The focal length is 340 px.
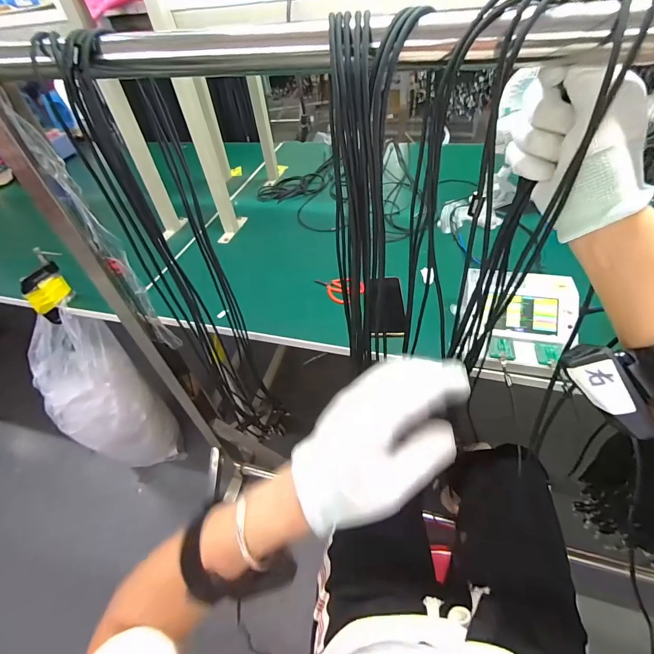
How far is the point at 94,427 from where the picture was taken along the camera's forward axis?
92.8cm

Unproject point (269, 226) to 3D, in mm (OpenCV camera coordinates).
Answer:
(-166, -292, 932)

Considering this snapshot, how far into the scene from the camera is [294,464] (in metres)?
0.267

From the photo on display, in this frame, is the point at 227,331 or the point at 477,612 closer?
the point at 477,612

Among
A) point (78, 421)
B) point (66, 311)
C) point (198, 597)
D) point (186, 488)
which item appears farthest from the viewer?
point (186, 488)

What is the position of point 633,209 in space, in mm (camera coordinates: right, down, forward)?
(198, -78, 213)

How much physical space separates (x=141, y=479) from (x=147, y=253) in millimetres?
1152

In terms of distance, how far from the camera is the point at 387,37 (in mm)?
199

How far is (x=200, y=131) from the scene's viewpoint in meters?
0.711

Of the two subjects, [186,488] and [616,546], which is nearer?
[616,546]

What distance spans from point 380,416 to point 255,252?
2.590 feet

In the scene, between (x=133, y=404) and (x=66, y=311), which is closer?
(x=66, y=311)

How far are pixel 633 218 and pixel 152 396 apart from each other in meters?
1.262

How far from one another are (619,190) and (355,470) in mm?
253

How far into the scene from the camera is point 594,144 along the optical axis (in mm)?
204

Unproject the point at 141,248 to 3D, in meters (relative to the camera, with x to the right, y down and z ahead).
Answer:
(-0.288, -0.124, 0.511)

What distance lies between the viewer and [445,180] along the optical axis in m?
0.881

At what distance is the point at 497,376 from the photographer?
55.0 cm

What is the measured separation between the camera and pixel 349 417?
0.247 metres

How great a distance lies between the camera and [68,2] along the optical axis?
54.8 centimetres

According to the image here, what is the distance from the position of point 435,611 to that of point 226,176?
1.203m

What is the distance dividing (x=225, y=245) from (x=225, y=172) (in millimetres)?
385

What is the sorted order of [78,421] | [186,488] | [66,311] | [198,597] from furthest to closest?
[186,488] > [78,421] > [66,311] > [198,597]
